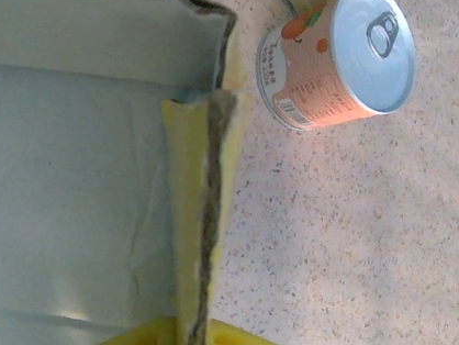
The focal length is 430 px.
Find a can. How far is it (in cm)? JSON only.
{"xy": [338, 65], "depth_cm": 22.8}
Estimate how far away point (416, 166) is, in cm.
36.8
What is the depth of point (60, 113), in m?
0.170
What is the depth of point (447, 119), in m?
0.401
